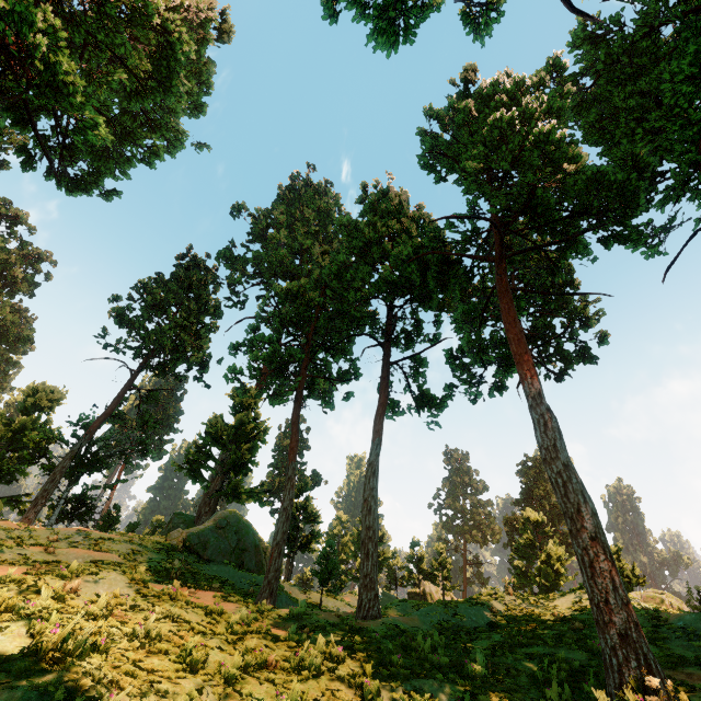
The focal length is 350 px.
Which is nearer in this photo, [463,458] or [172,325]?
[172,325]

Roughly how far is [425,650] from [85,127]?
58.7 feet

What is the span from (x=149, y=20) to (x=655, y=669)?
22.9 meters

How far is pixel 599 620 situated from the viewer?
7.52m

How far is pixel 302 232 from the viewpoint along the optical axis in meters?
44.2

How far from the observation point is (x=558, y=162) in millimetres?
14227

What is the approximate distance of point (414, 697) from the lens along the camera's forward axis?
281 inches

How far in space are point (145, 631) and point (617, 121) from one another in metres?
27.3

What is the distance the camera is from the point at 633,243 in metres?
16.2

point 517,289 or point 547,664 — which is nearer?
point 547,664

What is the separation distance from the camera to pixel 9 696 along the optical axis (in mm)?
3922

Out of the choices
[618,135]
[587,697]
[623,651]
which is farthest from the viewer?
[618,135]

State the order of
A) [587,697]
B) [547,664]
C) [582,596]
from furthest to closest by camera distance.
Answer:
[582,596], [547,664], [587,697]

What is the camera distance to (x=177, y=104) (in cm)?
2206

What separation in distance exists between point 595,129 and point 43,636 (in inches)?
988

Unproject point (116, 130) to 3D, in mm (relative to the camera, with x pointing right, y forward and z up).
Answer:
(-14438, 21641, 13559)

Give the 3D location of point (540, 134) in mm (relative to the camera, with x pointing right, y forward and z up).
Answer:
(6727, 12406, 7657)

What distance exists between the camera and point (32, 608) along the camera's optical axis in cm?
599

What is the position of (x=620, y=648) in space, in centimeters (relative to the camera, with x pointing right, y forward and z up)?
(544, 707, -602)

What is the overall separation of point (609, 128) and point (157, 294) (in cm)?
3433

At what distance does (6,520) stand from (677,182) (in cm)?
3203

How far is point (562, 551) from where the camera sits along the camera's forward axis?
3247cm

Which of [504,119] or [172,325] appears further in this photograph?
[172,325]
